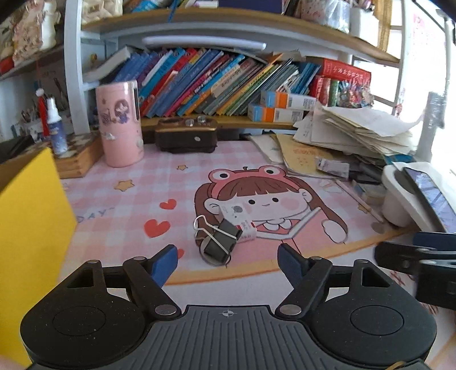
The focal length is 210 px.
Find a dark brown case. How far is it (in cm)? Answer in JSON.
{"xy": [185, 137], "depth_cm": 40.8}
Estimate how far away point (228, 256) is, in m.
0.215
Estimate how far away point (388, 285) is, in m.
0.063
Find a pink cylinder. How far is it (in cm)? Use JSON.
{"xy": [120, 122], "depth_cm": 32.6}
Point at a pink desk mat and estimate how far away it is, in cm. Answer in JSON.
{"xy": [128, 205], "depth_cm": 28.2}
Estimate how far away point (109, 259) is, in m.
0.201
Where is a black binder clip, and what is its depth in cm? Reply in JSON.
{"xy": [219, 242], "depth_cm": 21.4}
